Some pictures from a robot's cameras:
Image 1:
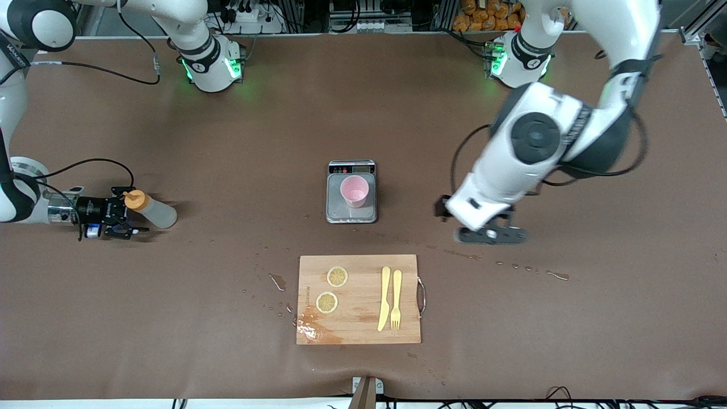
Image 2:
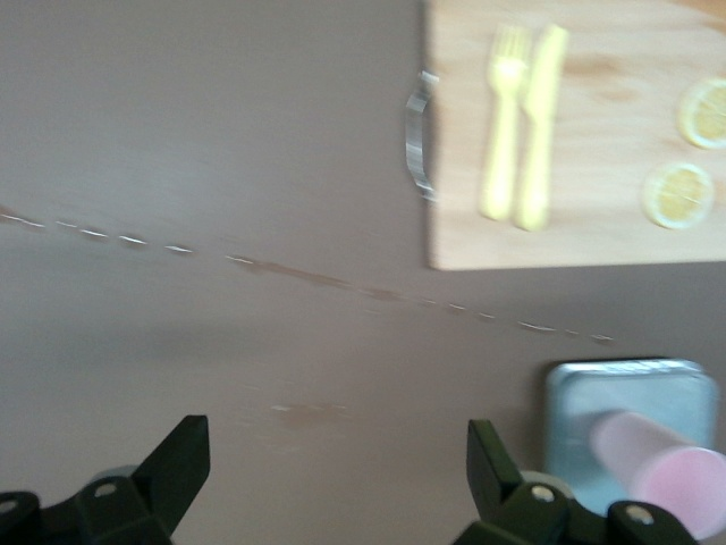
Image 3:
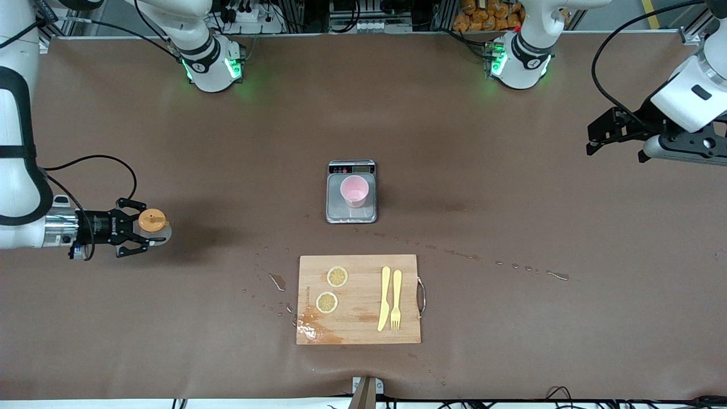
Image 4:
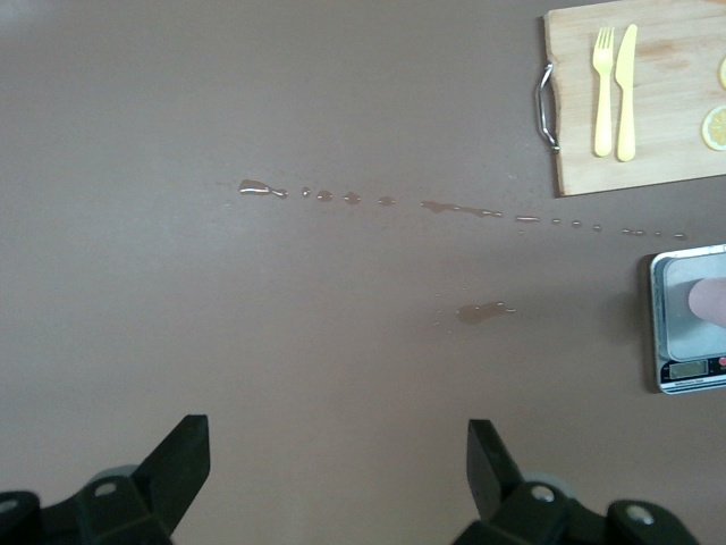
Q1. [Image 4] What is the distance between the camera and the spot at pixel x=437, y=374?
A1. 62.4 cm

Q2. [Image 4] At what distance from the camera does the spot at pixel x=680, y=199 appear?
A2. 60.7 cm

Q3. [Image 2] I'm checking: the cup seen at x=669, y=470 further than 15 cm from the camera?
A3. yes

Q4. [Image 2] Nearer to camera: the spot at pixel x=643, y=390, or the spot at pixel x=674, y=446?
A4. the spot at pixel x=674, y=446

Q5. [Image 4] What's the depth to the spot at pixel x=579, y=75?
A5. 57.0 cm

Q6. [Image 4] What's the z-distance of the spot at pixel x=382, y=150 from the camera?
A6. 58.5 cm

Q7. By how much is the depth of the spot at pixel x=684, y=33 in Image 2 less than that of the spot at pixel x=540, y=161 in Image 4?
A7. 21.3 cm

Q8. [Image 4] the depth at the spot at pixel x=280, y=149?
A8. 57.9 cm

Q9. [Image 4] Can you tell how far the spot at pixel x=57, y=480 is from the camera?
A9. 61.8 cm

